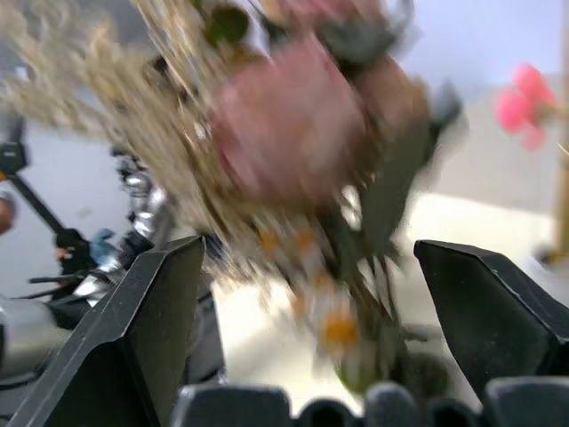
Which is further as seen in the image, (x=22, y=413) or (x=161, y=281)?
(x=161, y=281)

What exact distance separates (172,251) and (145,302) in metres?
0.018

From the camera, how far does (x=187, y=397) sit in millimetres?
50

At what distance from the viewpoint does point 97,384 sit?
0.180 ft

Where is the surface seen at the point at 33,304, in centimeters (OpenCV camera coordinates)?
(-25.7, 9.6, 36.1)

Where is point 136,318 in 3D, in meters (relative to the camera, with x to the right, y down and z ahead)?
(-0.025, 0.018, 0.061)

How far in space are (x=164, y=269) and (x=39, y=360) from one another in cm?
34.3

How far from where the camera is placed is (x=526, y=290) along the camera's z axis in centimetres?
6.7

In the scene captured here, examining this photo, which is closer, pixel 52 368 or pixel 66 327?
pixel 52 368

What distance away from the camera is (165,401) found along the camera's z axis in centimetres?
6.8

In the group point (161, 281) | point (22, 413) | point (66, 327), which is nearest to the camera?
point (22, 413)

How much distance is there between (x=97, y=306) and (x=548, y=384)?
73 millimetres

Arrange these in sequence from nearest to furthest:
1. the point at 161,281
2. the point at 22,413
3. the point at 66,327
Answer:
the point at 22,413 → the point at 161,281 → the point at 66,327

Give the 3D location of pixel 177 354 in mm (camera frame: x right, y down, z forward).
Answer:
(-22, 30, 74)

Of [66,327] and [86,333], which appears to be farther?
[66,327]

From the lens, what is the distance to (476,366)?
7.5cm

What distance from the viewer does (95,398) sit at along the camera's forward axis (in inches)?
2.13

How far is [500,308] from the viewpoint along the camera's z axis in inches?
2.72

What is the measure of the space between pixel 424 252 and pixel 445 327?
0.075 feet

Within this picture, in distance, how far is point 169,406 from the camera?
69 millimetres

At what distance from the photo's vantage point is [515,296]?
0.066 m

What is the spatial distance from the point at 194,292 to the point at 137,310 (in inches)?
1.31

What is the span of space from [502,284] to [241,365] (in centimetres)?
41.1
